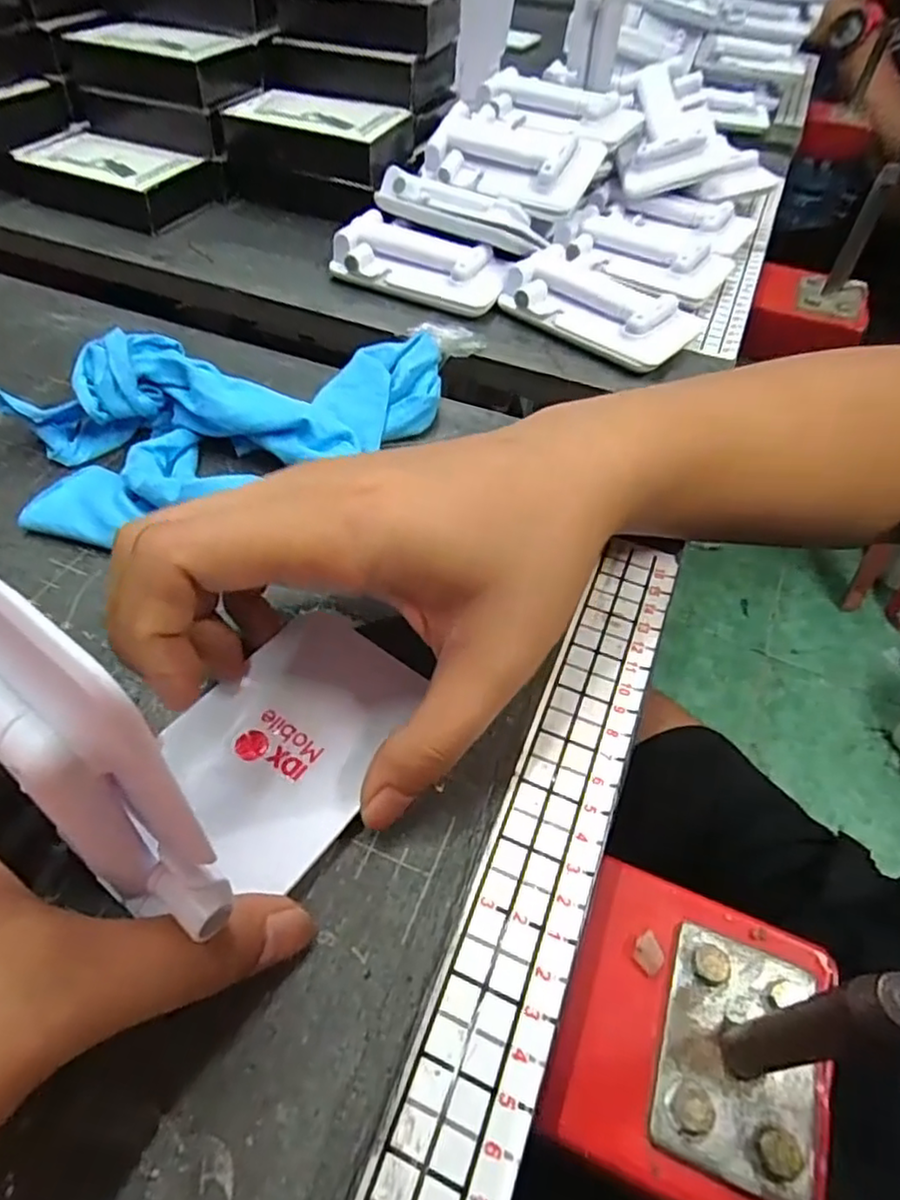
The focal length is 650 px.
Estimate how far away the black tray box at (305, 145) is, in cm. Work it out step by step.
Opposite edges: (220, 114), (412, 149)
Physical size ≈ 13.8 cm
Size in pixels = √((412 − 220)² + (149 − 114)²) = 195 px
Distance = focal length × physical size ÷ size in pixels = 650 × 13.8 ÷ 195 = 46.0 cm
